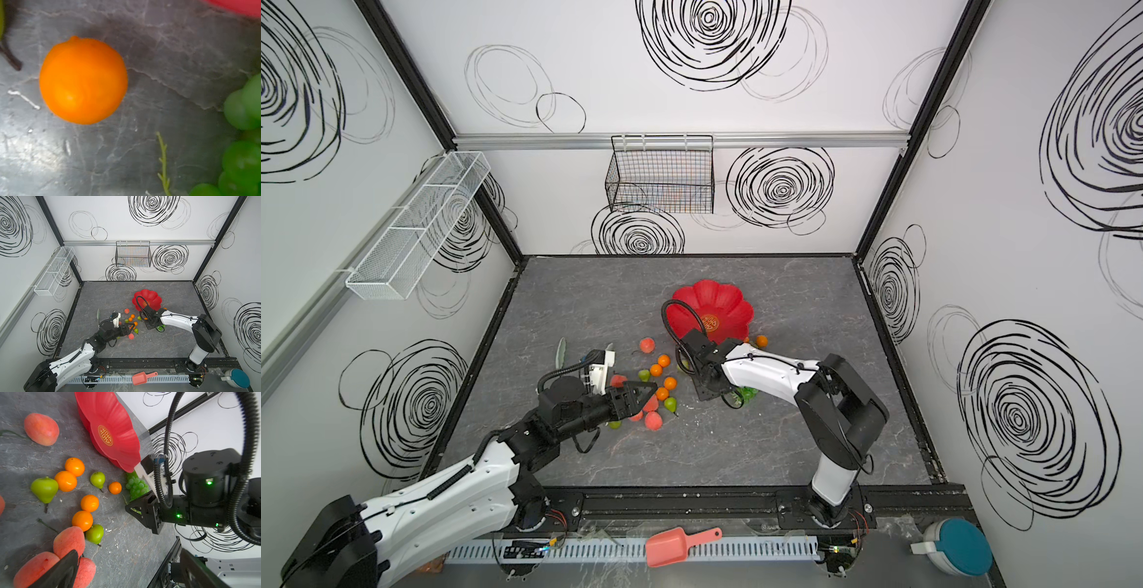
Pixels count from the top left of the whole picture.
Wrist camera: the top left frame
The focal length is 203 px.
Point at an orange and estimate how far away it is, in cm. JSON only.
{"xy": [83, 81], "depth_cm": 6.8}
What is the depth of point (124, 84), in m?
0.076
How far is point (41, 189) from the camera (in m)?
0.106
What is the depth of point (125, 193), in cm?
11.2
